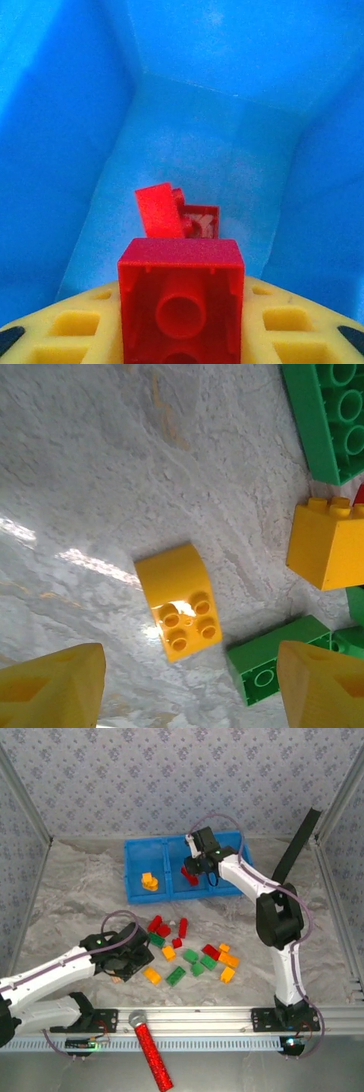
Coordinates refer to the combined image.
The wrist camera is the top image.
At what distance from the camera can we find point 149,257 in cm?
7.1

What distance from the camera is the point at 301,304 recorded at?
71 millimetres

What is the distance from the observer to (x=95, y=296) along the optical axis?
78 mm

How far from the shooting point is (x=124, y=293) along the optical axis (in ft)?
0.221

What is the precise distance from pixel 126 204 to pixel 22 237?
0.077 m

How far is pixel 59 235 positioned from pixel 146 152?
82mm

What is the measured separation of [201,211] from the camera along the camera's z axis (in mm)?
184

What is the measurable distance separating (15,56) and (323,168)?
14.9 cm

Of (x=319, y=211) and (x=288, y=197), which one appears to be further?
(x=288, y=197)

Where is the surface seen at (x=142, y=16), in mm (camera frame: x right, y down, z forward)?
(-23, -97, 173)

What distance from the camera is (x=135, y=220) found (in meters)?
0.203

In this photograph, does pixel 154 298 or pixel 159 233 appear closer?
pixel 154 298

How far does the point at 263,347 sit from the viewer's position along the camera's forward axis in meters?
0.057

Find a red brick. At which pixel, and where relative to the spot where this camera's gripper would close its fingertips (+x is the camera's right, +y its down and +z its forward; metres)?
(182, 262), offset (0.001, -0.017, -0.025)

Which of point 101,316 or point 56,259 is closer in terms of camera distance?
point 101,316

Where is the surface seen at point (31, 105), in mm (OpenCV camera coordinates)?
(-62, -32, 121)

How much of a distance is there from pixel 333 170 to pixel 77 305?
0.411 feet

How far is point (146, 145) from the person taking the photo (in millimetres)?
216
